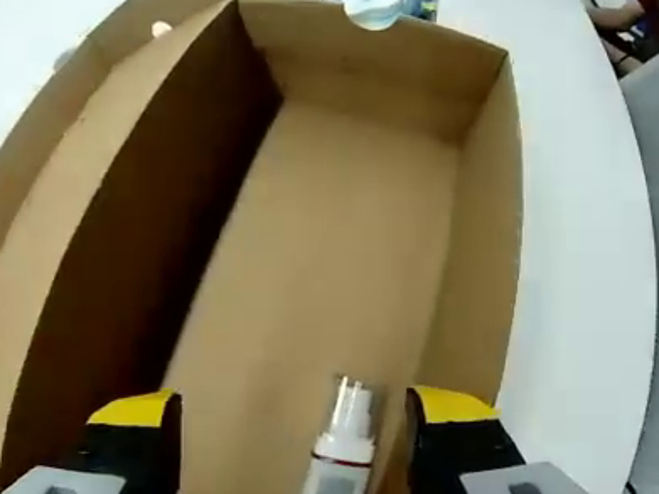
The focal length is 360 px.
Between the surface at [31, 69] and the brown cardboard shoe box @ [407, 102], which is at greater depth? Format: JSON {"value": "surface at [31, 69]"}
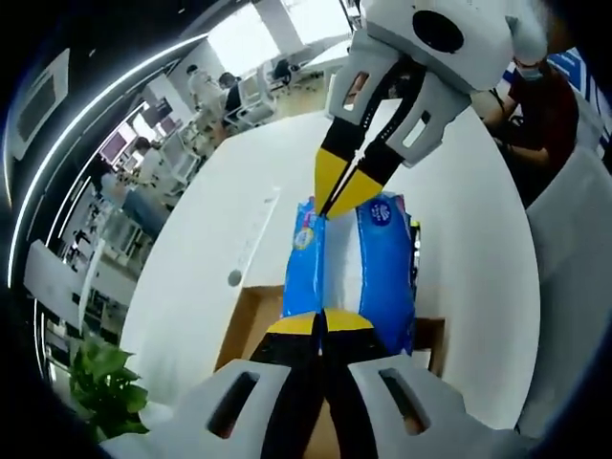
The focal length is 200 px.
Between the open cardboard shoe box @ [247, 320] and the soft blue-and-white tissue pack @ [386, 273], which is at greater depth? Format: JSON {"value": "open cardboard shoe box"}
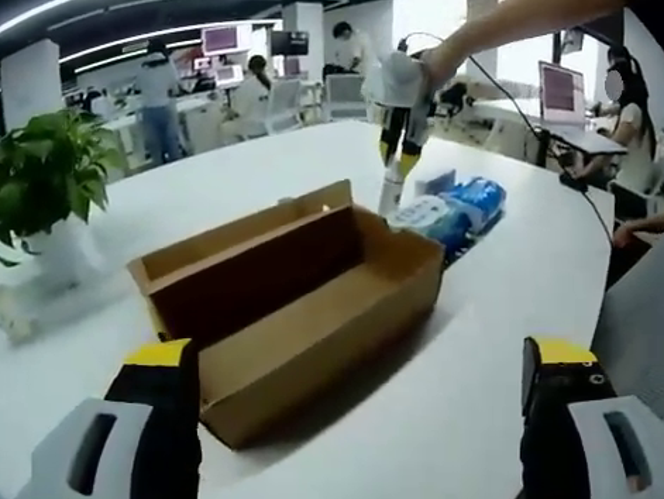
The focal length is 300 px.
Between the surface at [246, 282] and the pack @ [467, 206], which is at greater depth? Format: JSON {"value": "pack @ [467, 206]"}
